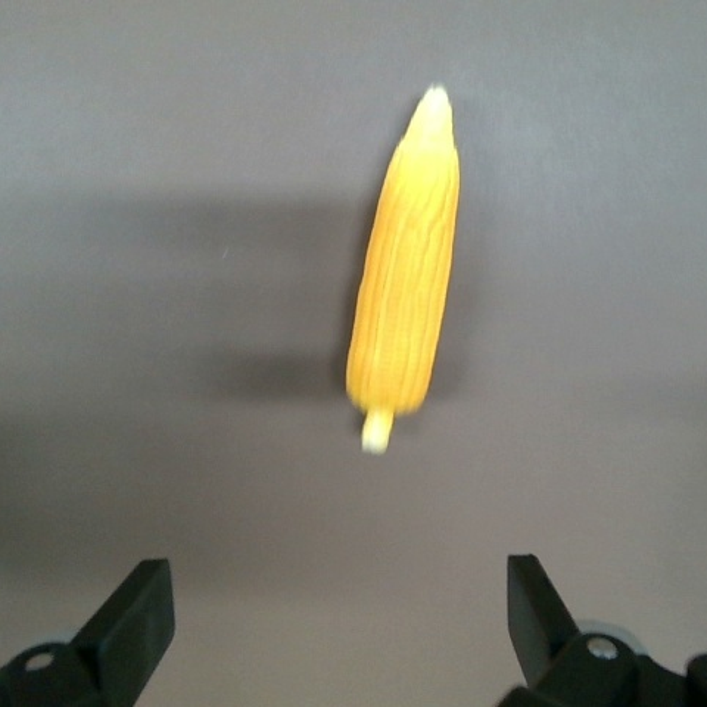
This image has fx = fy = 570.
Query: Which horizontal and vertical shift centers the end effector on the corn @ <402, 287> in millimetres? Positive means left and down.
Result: (-25, -79)
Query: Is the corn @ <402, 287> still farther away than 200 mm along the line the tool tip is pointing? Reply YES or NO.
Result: NO
